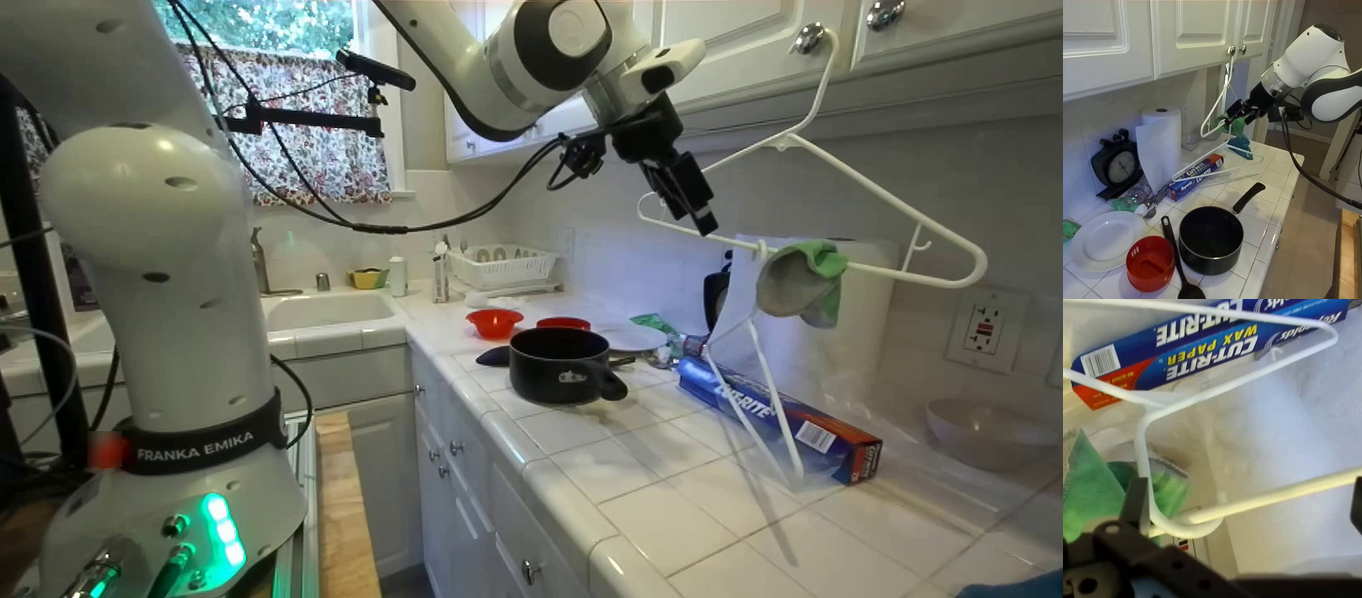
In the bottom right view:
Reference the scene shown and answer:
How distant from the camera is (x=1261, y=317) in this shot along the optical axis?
0.42m

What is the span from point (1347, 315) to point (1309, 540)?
284mm

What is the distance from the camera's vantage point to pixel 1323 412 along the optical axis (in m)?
0.46

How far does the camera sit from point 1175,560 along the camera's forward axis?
0.09 meters

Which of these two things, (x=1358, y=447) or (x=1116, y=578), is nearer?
(x=1116, y=578)

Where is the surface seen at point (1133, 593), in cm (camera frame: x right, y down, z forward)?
(-2.0, 3.8, 9.8)

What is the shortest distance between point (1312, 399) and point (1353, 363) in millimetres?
63

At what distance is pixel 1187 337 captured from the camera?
42.6cm

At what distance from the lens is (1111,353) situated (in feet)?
1.41

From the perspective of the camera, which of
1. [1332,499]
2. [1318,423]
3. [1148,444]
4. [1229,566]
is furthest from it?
[1148,444]

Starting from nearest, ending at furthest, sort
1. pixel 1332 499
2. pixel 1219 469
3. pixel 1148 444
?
1. pixel 1332 499
2. pixel 1219 469
3. pixel 1148 444

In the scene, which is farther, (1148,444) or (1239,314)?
(1148,444)

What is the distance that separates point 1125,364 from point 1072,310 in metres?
0.08

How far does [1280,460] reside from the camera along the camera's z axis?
441 mm

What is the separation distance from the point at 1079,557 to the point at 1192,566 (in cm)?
3.8

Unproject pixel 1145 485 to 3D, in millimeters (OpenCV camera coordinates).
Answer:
(-26, 14, 145)

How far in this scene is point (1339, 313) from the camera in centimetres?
44.8

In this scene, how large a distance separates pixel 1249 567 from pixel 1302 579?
345mm

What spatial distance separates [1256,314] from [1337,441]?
166mm

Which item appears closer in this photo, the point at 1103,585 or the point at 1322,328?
the point at 1103,585

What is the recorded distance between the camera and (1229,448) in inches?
19.45

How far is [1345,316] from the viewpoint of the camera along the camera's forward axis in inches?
18.13

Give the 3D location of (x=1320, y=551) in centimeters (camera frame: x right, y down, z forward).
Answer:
(10.5, 10.2, 38.6)
